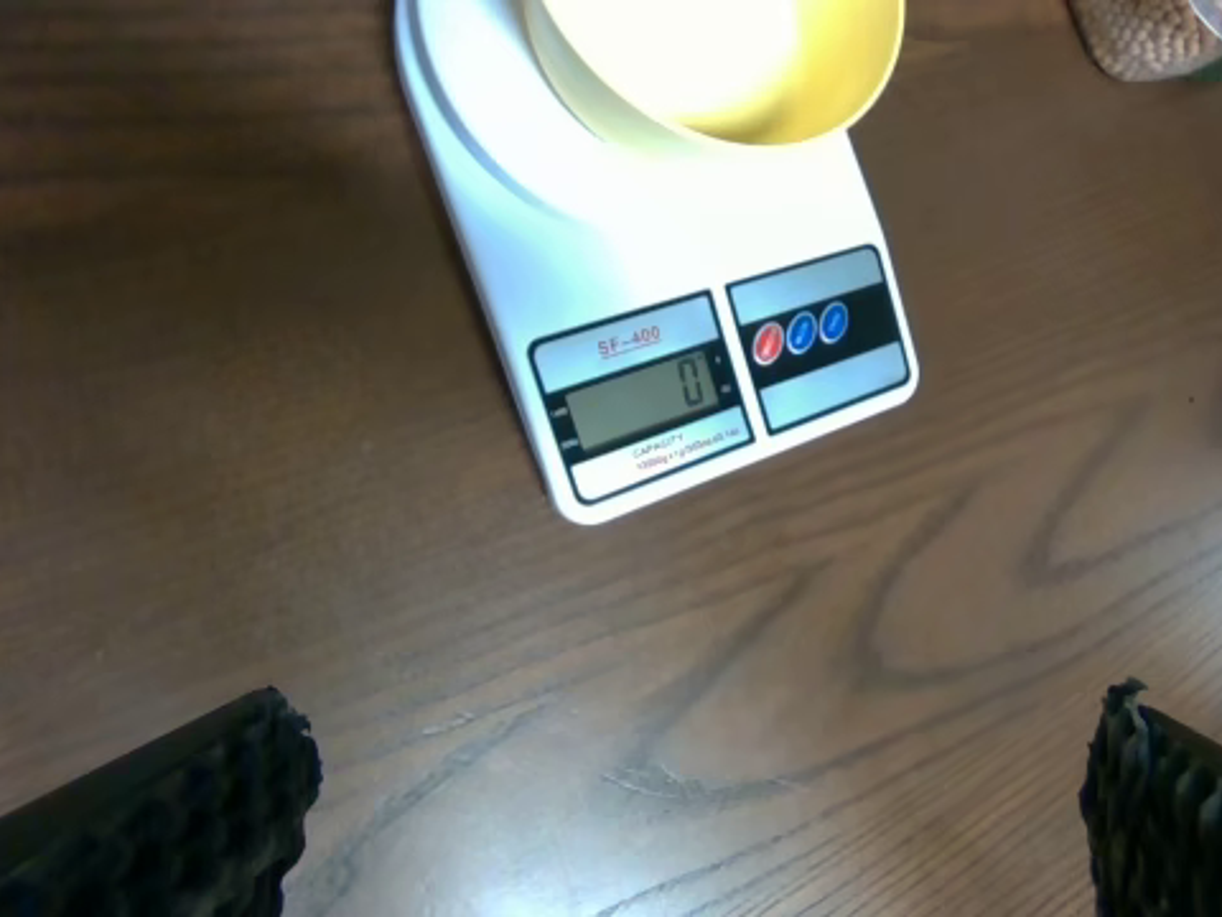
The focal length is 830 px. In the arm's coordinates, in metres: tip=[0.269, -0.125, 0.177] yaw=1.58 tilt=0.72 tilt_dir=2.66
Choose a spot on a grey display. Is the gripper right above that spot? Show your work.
Grey display: pixel (663, 393)
Going straight down, the gripper lands at: (480, 648)
Error right in the picture ≈ 0.053 m
Error up in the picture ≈ 0.084 m
Picture right, in the arm's axes = (cos(yaw), sin(yaw)) = (cos(1.58), sin(1.58)) = (-0.009, 1.000)
Picture up, in the arm's axes = (-sin(yaw), cos(yaw)) = (-1.000, -0.009)
Move = error right × picture right + error up × picture up = 0.053 × (-0.009, 1.000) + 0.084 × (-1.000, -0.009) = (-0.084, 0.052) m
Target = tip + move = (0.269, -0.125) + (-0.084, 0.052) = (0.185, -0.073) m
Length of the move = √((-0.084)² + 0.052²) = 0.099 m
Lined up (within 0.02 m)? 0.099 ≥ 0.02, so no
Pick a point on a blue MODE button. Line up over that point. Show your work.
Blue MODE button: pixel (833, 319)
Going straight down, the gripper lands at: (480, 648)
Error right in the picture ≈ 0.118 m
Error up in the picture ≈ 0.118 m
Picture right, in the arm's axes = (cos(yaw), sin(yaw)) = (cos(1.58), sin(1.58)) = (-0.009, 1.000)
Picture up, in the arm's axes = (-sin(yaw), cos(yaw)) = (-1.000, -0.009)
Move = error right × picture right + error up × picture up = 0.118 × (-0.009, 1.000) + 0.118 × (-1.000, -0.009) = (-0.119, 0.117) m
Target = tip + move = (0.269, -0.125) + (-0.119, 0.117) = (0.150, -0.008) m
Length of the move = √((-0.119)² + 0.117²) = 0.167 m
Lined up already (within 0.02 m)? 0.167 ≥ 0.02, so no
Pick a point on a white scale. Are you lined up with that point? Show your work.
White scale: pixel (686, 284)
Going straight down, the gripper lands at: (480, 648)
Error right in the picture ≈ 0.058 m
Error up in the picture ≈ 0.121 m
Picture right, in the arm's axes = (cos(yaw), sin(yaw)) = (cos(1.58), sin(1.58)) = (-0.009, 1.000)
Picture up, in the arm's axes = (-sin(yaw), cos(yaw)) = (-1.000, -0.009)
Move = error right × picture right + error up × picture up = 0.058 × (-0.009, 1.000) + 0.121 × (-1.000, -0.009) = (-0.122, 0.057) m
Target = tip + move = (0.269, -0.125) + (-0.122, 0.057) = (0.147, -0.068) m
Length of the move = √((-0.122)² + 0.057²) = 0.135 m
Lined up (within 0.02 m)? 0.135 ≥ 0.02, so no
